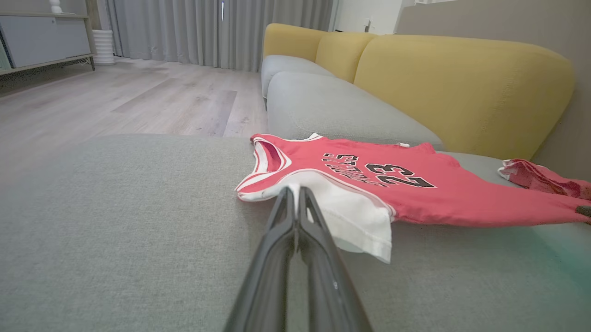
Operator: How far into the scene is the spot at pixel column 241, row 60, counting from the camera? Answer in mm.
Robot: It's about 3313 millimetres away.
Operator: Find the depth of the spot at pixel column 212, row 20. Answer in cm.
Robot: Around 300.9 centimetres.
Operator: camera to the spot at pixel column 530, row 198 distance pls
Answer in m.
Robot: 0.290 metres, roughly.
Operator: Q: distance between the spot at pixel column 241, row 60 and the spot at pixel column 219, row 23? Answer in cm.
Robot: It comes to 52.7 centimetres.
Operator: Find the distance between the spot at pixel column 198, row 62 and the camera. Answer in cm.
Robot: It's 323.6 centimetres away.
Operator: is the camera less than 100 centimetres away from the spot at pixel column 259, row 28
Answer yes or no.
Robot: No
